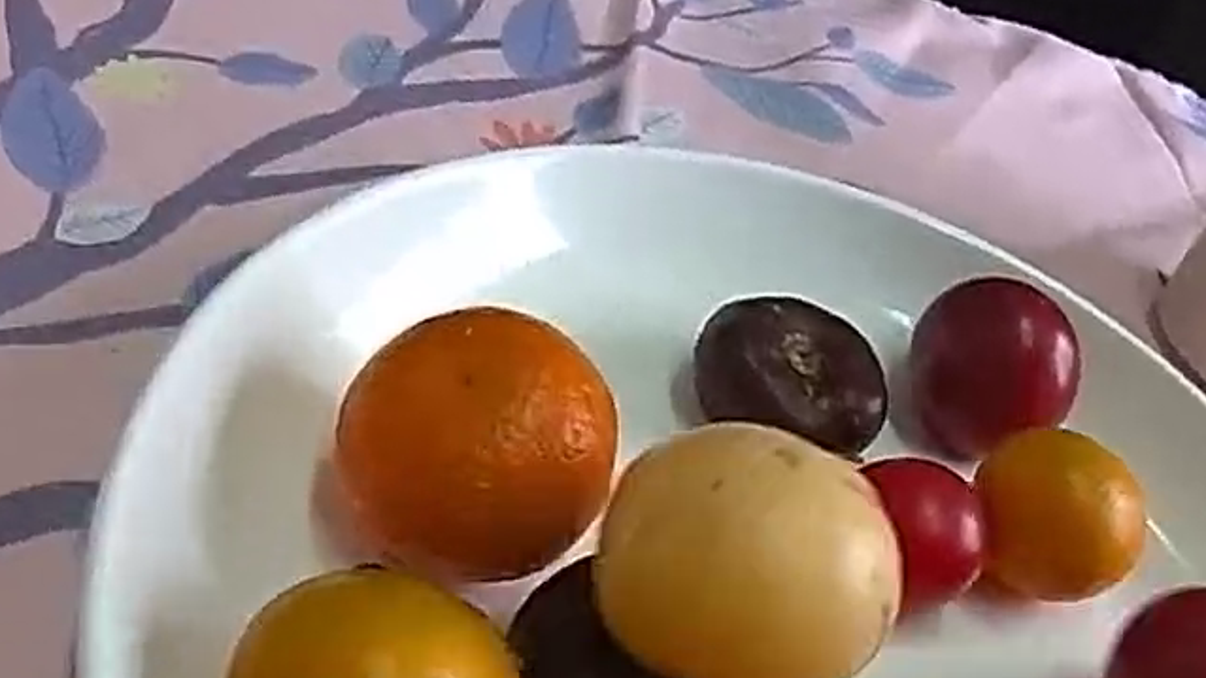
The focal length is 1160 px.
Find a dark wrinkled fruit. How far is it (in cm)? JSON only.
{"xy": [782, 363], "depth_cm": 23.0}
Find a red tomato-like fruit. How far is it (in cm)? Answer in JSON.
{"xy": [1201, 671], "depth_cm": 17.8}
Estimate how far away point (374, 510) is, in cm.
17.5
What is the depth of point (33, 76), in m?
0.270
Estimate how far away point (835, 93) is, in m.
0.376
